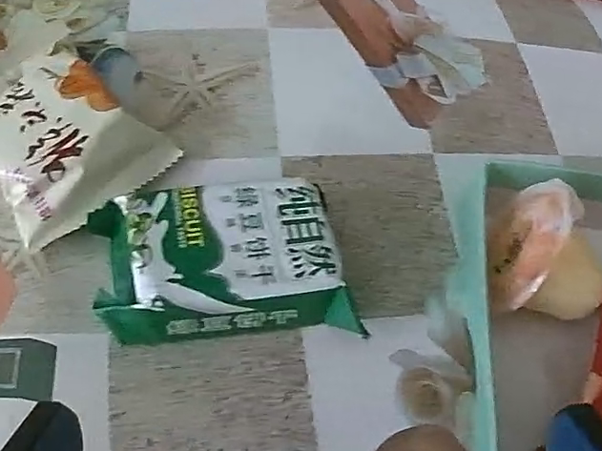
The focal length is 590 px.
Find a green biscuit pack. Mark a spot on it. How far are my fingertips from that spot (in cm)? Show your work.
Where the fingertips would meet: pixel (309, 401), depth ~ 13.1 cm
Green biscuit pack: pixel (219, 258), depth ~ 16.8 cm
Ahead = object depth - fingertip depth = 16.8 - 13.1 = 3.7 cm
Right of the fingertips ~ -2.6 cm
Down from the fingertips ~ -3.2 cm
Total distance = sqrt(ahead**2 + right**2 + down**2) = sqrt(3.7**2 + (-2.6)**2 + (-3.2)**2) = 5.5 cm
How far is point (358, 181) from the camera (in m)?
0.22
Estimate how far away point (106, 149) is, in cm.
19.0
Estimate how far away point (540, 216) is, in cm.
17.8
